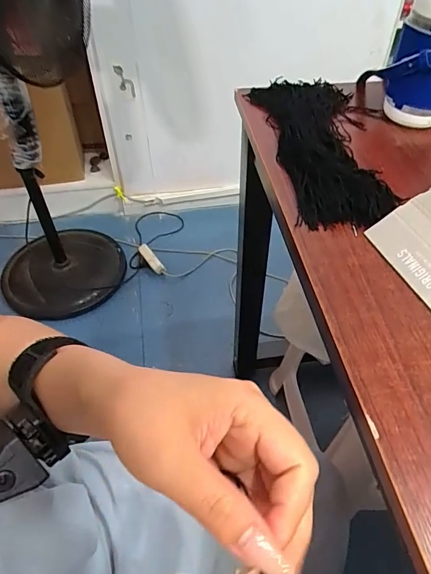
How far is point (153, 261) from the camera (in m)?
1.286
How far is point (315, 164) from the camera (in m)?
0.456
